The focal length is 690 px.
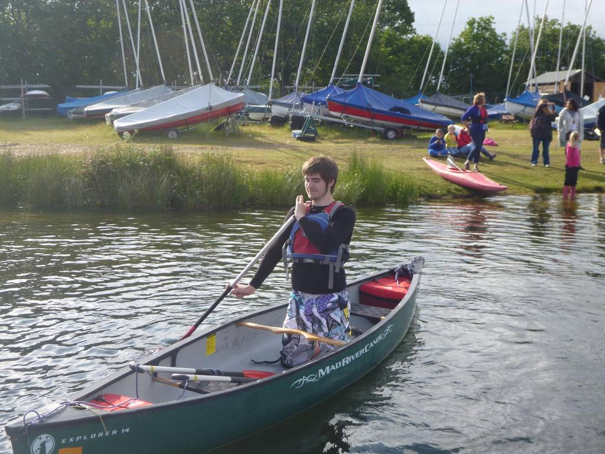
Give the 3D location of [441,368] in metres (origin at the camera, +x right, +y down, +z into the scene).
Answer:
(1.43, 1.46, 7.18)

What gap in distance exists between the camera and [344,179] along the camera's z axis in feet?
57.5

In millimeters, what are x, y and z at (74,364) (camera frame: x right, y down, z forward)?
(-2311, 1390, 7031)

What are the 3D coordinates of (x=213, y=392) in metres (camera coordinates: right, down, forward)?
(-0.66, 1.23, 5.15)

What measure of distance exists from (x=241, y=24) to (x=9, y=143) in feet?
97.6

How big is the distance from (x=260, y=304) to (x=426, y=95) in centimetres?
5046

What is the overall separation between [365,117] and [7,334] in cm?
2065

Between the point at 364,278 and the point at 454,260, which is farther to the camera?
the point at 454,260

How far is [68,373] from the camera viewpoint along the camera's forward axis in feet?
22.3

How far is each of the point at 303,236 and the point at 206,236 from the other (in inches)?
316

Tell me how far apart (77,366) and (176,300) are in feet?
7.80

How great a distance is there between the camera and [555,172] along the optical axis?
813 inches

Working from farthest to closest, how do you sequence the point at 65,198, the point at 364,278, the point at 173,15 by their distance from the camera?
the point at 173,15, the point at 65,198, the point at 364,278

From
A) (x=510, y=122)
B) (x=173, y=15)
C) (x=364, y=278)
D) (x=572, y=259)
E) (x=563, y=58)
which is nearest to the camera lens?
(x=364, y=278)

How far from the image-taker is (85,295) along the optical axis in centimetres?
944

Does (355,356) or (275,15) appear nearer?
(355,356)

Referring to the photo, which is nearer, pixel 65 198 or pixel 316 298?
pixel 316 298

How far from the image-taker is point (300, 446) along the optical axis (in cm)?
563

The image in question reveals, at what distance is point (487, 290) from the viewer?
998cm

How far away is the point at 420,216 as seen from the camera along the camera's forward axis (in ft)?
52.6

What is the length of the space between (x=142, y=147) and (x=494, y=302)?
12.5m

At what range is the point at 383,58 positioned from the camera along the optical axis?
174 feet

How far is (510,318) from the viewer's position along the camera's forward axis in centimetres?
874
